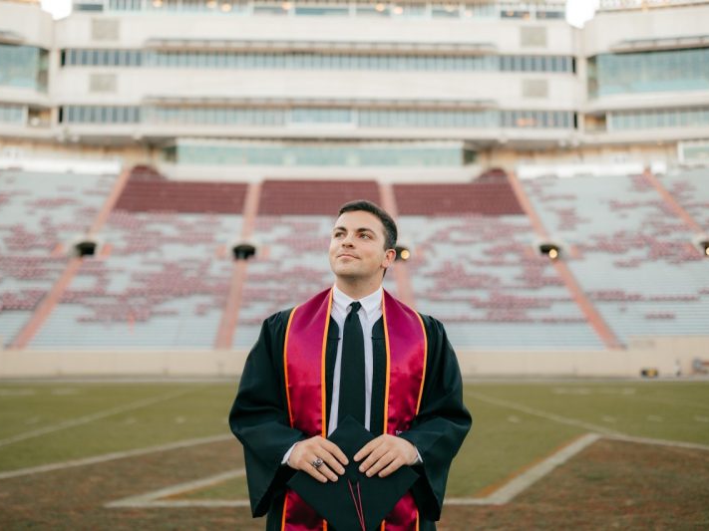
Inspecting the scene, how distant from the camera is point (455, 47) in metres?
47.0

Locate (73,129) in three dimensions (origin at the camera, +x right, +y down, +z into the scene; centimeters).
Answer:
(-1954, -949, 4606)

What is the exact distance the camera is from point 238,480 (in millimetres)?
8544

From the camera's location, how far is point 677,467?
9.10 metres

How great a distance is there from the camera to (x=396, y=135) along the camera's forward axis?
154 feet

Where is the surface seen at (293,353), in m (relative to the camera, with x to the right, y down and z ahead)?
(-0.31, 0.44, 3.35)

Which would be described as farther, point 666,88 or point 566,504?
point 666,88

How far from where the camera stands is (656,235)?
37.7m

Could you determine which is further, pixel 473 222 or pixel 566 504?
pixel 473 222

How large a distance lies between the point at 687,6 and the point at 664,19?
1.75 metres

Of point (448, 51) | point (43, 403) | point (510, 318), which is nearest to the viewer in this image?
point (43, 403)

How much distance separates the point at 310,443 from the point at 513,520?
4.27 meters

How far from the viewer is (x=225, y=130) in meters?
46.1

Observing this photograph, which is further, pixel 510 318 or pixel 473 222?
pixel 473 222

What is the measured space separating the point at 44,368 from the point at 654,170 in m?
39.5

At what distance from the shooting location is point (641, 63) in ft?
158

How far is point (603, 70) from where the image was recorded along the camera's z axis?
159 ft

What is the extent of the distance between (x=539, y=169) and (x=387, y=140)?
1106cm

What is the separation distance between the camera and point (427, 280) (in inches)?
1362

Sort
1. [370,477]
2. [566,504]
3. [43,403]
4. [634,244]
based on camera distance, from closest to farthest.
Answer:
[370,477] < [566,504] < [43,403] < [634,244]

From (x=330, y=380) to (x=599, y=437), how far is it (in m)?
9.84

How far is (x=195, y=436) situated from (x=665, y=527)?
8.12m

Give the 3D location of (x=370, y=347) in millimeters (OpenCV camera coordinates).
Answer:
(80, 414, 3394)
